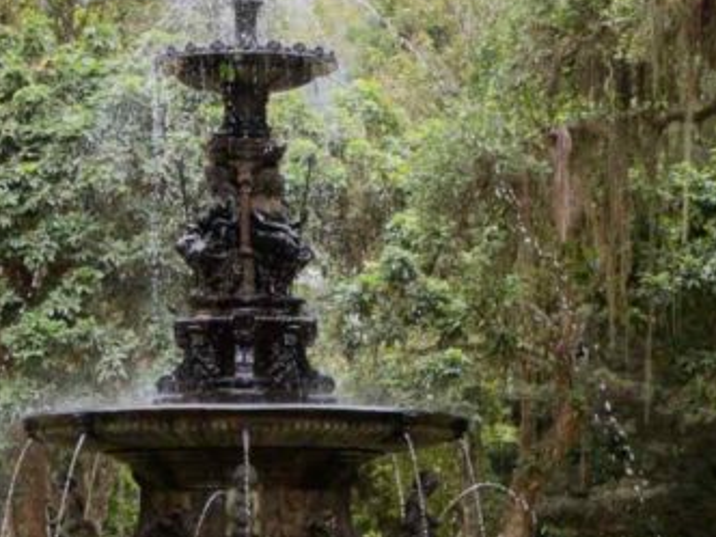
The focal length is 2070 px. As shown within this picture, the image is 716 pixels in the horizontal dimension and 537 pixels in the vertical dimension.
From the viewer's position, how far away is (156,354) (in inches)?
940

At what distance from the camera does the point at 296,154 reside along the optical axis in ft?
82.0

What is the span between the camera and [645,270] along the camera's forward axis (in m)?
28.2

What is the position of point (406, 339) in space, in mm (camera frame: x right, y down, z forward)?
(599, 885, 25703)

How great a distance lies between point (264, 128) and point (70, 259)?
10.6 meters

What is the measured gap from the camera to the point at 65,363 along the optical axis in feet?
77.3

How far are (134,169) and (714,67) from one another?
758 centimetres

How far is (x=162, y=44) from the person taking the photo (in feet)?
87.1

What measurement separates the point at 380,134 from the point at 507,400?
4502 mm

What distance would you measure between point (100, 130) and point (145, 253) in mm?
1639

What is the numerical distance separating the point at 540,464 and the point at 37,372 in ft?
27.5

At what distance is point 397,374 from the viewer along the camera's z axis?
25.5m

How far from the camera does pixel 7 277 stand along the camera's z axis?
79.6 feet

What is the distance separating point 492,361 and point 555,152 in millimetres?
7265

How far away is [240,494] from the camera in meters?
12.4

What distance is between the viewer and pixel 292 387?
13374 mm

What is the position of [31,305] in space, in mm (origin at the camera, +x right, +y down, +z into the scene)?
(-3863, 432, 24291)

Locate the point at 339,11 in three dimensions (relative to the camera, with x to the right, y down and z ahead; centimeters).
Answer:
(-37, -498, 4040)
